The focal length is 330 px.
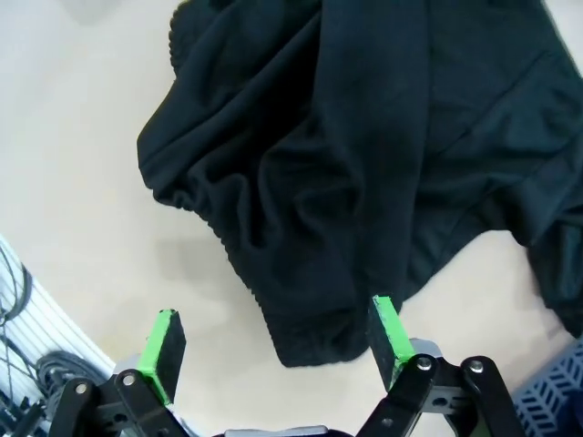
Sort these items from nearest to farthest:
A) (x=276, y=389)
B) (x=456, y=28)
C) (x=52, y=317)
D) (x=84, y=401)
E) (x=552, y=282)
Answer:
(x=84, y=401) → (x=456, y=28) → (x=552, y=282) → (x=276, y=389) → (x=52, y=317)

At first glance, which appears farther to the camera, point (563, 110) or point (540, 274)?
point (540, 274)

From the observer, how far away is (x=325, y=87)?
118 mm

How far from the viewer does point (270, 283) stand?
133mm

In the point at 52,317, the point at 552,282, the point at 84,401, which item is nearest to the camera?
the point at 84,401

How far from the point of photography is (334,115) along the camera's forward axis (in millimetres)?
121

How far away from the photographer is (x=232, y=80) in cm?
12.2

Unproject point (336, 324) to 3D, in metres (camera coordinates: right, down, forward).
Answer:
(0.021, 0.045, 0.150)

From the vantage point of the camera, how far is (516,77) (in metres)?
0.125

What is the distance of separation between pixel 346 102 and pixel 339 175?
0.029 metres

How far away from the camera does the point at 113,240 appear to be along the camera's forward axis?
0.200 m

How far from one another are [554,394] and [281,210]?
29.7 cm

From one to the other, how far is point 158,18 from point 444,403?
0.761 feet

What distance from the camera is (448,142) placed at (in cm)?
14.5

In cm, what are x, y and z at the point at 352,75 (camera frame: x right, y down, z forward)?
(2.3, -5.9, 11.7)

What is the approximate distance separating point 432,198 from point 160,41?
0.581ft

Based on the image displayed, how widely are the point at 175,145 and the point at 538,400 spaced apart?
13.56 inches

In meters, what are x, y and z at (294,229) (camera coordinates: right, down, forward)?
(0.001, 0.001, 0.133)

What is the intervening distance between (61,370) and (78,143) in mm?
418

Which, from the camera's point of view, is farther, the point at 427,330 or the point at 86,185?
the point at 427,330

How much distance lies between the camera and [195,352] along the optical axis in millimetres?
225

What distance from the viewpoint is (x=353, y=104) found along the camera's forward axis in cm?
12.1

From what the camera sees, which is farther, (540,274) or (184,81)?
(540,274)
